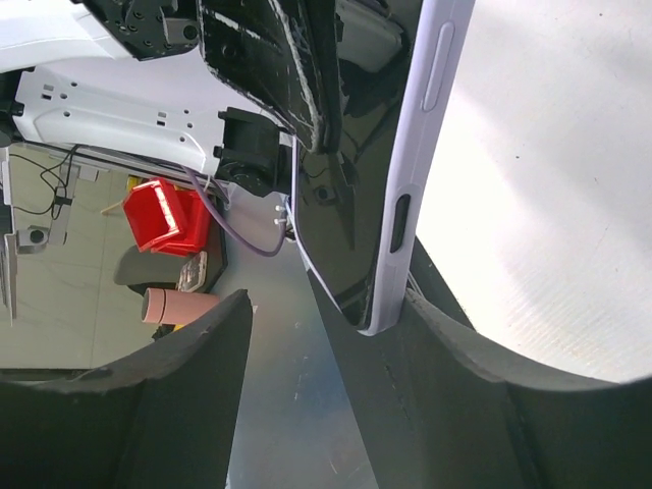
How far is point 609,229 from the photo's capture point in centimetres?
24.6

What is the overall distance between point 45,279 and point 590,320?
2.922m

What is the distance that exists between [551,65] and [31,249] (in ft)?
3.002

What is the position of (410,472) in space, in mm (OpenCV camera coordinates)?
(70, 186, 330)

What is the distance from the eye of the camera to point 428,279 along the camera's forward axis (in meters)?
0.361

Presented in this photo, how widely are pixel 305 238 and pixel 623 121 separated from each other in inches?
8.92

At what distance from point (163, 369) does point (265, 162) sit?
1.317ft

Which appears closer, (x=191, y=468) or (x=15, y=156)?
(x=191, y=468)

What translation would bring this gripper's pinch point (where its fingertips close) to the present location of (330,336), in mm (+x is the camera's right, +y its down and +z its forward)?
(5, 83, 310)

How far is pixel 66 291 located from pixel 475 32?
2816mm

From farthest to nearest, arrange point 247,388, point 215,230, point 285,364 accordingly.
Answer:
1. point 215,230
2. point 247,388
3. point 285,364

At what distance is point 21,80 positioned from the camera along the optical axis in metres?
0.366

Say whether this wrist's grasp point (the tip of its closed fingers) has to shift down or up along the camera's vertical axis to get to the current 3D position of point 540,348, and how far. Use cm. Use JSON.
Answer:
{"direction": "down", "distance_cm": 5.0}

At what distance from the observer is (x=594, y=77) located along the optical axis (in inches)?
10.63

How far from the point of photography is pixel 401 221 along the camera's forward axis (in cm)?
10.7

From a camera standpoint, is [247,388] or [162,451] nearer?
[162,451]

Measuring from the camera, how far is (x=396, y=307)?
13.1 cm

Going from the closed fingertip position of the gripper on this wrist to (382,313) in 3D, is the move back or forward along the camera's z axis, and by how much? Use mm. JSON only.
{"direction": "back", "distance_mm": 20}

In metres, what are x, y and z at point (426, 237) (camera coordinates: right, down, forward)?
(0.093, -0.011, 0.371)

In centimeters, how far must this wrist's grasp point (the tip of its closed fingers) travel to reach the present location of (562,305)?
19.4

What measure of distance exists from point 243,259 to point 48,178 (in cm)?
38.3

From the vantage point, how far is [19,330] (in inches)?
87.13

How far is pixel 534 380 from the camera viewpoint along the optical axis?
6.6 cm

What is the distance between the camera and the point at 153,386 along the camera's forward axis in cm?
6.5

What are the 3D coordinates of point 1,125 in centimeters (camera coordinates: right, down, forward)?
(-29.9, -11.4, 36.1)

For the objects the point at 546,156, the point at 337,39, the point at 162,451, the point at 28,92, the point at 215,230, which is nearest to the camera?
the point at 162,451

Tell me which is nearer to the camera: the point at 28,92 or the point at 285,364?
the point at 28,92
